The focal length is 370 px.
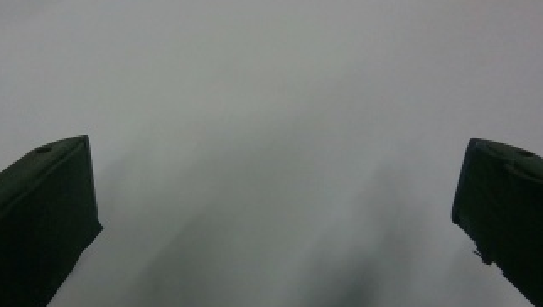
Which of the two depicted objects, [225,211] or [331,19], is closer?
[225,211]

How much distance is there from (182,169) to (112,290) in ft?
0.152

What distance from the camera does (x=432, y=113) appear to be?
0.522 feet

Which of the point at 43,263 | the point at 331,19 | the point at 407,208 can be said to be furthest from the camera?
the point at 331,19

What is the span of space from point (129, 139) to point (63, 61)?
5.4 centimetres

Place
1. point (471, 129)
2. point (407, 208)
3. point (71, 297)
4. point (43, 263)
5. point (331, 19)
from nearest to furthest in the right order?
point (43, 263) < point (71, 297) < point (407, 208) < point (471, 129) < point (331, 19)

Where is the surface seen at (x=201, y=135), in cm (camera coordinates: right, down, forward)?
(-2.8, -0.7, 14.2)

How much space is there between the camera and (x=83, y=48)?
6.23 inches

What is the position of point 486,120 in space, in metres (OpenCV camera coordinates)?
(0.089, -0.014, 0.160)

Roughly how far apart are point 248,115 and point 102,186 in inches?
2.45

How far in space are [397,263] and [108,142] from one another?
11.2 cm

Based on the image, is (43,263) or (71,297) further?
(71,297)

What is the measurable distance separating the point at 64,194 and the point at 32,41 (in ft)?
0.403

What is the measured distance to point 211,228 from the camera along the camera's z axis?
0.125 m

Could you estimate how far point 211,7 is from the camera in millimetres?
179

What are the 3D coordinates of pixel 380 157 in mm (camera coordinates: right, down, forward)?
(42, 1, 146)

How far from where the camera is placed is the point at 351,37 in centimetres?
17.7

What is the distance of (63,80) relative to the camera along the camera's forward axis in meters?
0.148

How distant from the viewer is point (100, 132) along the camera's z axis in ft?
0.452

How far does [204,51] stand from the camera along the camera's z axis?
0.538 ft

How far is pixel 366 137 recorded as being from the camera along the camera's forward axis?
150 millimetres

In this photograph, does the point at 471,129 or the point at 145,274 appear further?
the point at 471,129

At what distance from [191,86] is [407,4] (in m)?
0.123
